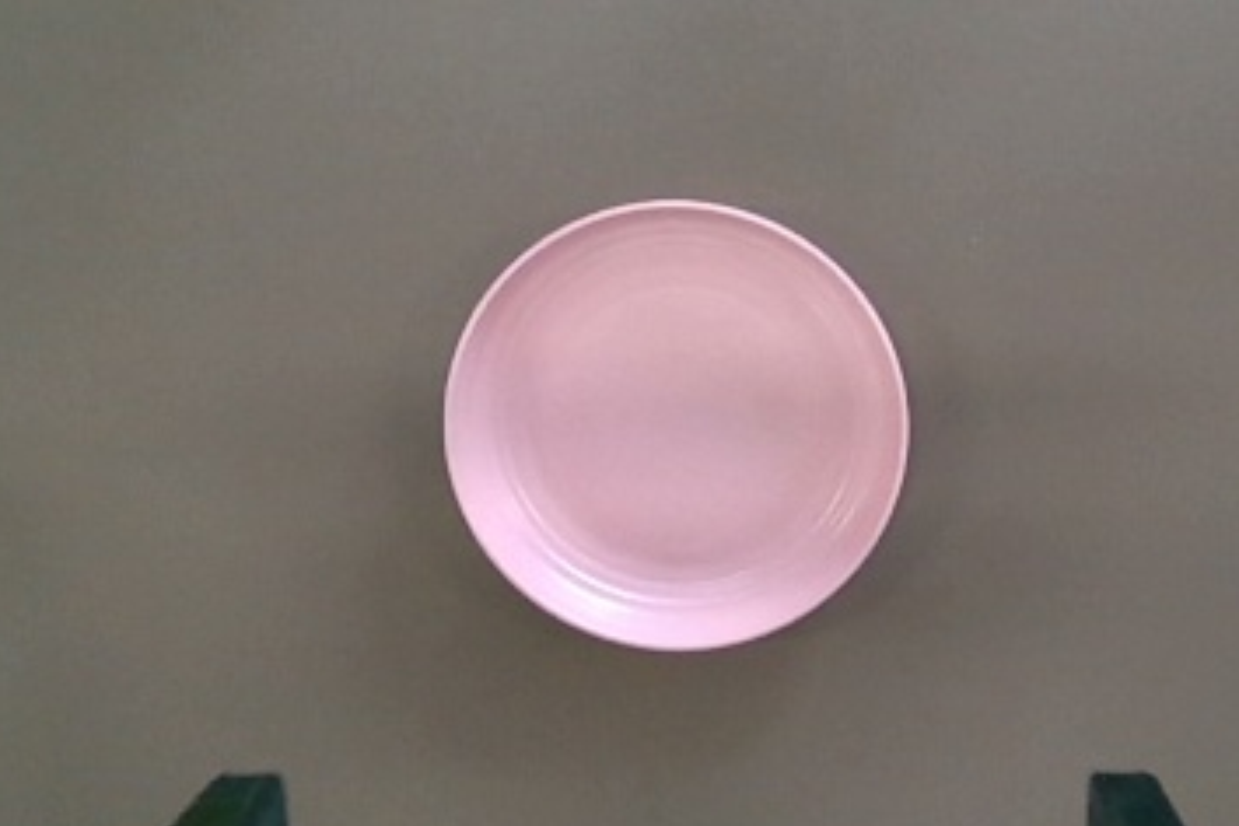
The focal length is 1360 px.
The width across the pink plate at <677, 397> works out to 0.198 m.
